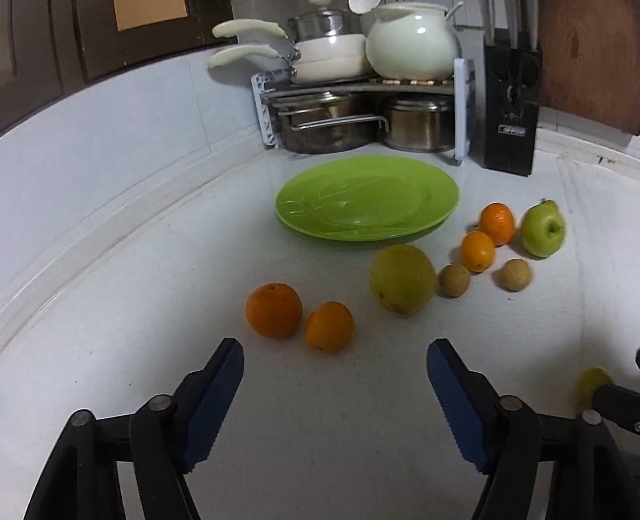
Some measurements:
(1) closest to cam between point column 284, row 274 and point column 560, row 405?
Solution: point column 560, row 405
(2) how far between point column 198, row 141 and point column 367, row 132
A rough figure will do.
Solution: 32 cm
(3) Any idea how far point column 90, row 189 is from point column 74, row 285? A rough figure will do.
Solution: 15 cm
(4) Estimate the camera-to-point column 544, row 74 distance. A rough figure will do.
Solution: 37 cm
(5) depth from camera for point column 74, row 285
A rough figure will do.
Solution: 34 cm
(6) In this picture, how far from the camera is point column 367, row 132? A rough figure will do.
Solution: 54 cm
